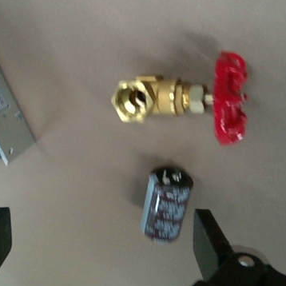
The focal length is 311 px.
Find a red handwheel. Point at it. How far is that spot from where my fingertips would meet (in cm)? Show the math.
Where the fingertips would meet: at (102, 225), depth ≈ 16.4 cm
Red handwheel: at (230, 98), depth ≈ 15.7 cm
Forward = object depth − fingertip depth = 15.7 − 16.4 = -0.7 cm
Right of the fingertips ≈ 6.6 cm
Down from the fingertips ≈ -6.7 cm
Total distance = √(forward² + right² + down²) = √((-0.7)² + 6.6² + (-6.7)²) = 9.4 cm
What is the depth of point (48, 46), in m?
0.22
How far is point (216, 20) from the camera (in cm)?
18.8
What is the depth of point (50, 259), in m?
0.30
